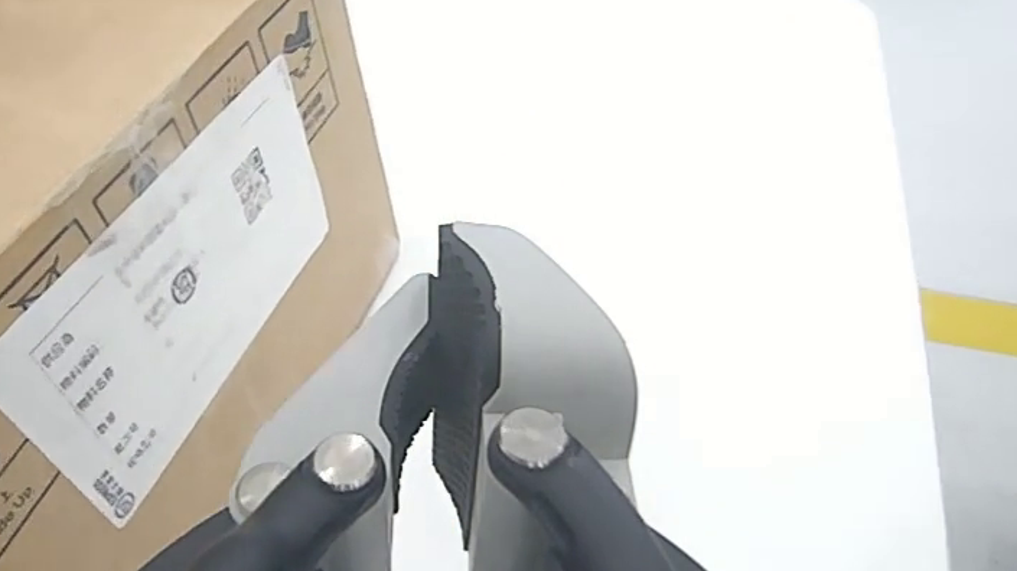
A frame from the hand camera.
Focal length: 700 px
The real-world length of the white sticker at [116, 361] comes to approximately 119 millimeters.
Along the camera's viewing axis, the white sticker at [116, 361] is 177 millimeters out.
